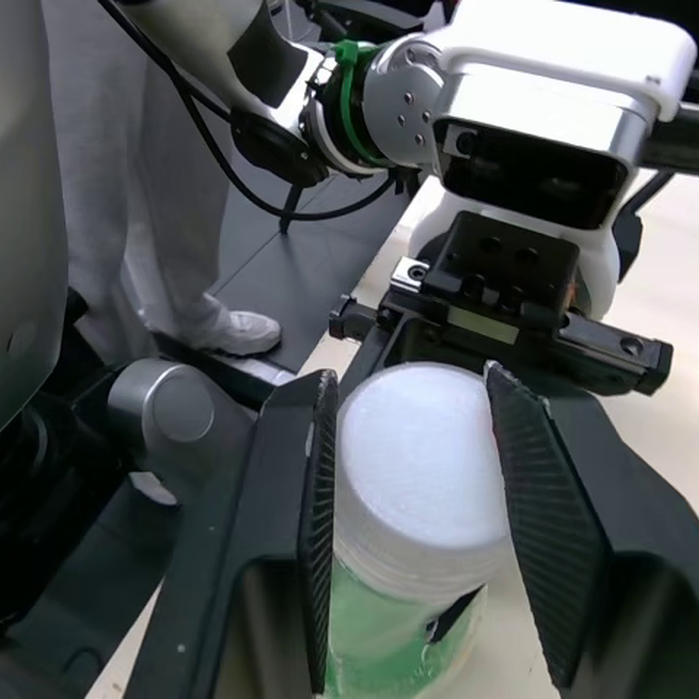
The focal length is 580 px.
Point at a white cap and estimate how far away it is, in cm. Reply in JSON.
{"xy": [420, 513], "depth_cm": 9.2}
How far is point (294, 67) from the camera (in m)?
0.317
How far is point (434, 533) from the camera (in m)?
0.090
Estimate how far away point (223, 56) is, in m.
0.300
